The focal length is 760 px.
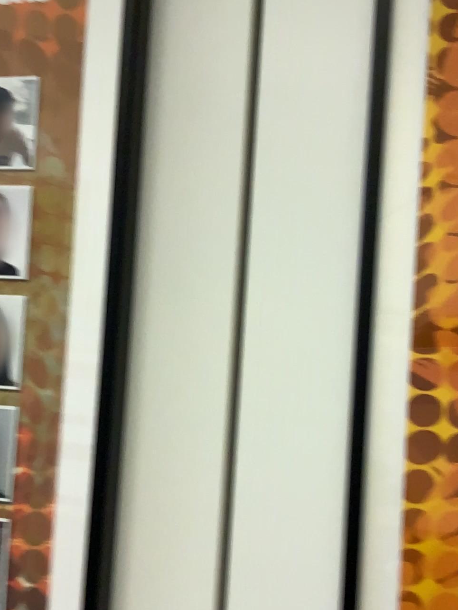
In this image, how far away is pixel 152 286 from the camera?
614mm

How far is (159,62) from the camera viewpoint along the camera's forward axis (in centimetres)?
63

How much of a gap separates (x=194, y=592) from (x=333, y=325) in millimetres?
231

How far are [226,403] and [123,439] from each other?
9 cm

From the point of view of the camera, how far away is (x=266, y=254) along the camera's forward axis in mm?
587

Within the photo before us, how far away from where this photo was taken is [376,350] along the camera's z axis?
0.54m

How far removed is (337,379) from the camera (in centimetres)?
56

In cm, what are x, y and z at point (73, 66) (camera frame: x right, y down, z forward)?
(-13, -19, 63)

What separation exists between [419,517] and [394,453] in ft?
0.15

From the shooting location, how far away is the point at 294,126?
1.95ft

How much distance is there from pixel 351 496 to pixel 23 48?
0.44 meters

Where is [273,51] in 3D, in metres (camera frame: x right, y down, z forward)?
(0.03, -0.20, 0.60)

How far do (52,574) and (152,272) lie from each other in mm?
248

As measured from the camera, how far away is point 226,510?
1.91 feet

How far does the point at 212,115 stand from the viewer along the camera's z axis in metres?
0.61

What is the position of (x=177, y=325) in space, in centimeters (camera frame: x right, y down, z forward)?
(-4, 2, 60)

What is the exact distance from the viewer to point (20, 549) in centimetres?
61

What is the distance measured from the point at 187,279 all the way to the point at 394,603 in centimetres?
28
